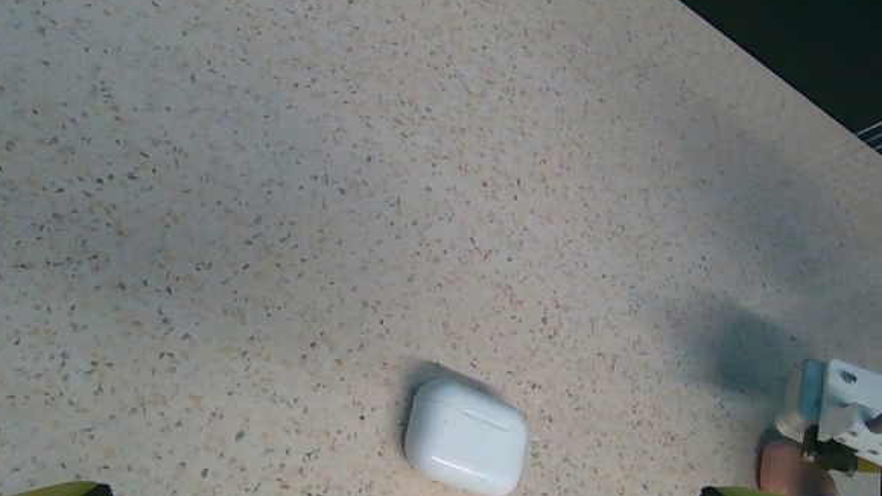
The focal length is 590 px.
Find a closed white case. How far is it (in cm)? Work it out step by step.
Position in the image: (467, 437)
Edges: (450, 484), (481, 392)
Size in the image = √((481 − 450)² + (484 − 392)²) = 97 px
Real size ≈ 4.3 cm
Distance = focal length × real size / size in the image = 590 × 4.3 / 97 = 26.2 cm
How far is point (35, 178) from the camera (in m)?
0.223
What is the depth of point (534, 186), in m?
0.358
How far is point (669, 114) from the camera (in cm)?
45.6
